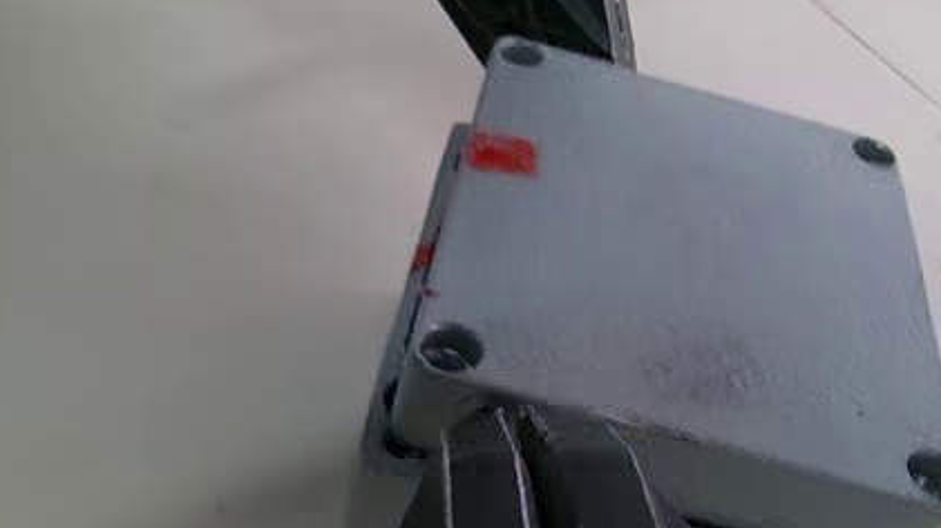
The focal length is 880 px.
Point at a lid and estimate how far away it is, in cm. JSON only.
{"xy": [685, 296], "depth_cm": 11.3}
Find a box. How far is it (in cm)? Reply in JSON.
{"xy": [396, 372], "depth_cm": 10.7}
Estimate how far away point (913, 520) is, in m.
0.102
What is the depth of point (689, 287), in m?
0.114
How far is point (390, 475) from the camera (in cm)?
11.6
